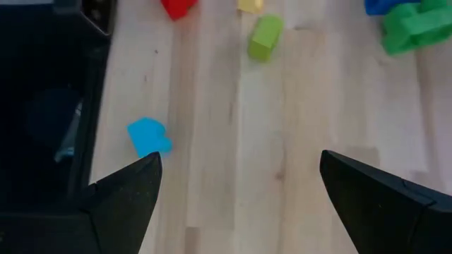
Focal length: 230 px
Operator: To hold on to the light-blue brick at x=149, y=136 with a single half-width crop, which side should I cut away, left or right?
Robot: right
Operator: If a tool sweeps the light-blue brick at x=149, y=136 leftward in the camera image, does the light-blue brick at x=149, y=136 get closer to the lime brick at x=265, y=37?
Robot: no
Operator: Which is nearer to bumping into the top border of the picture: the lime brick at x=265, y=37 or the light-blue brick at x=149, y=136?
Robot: the lime brick
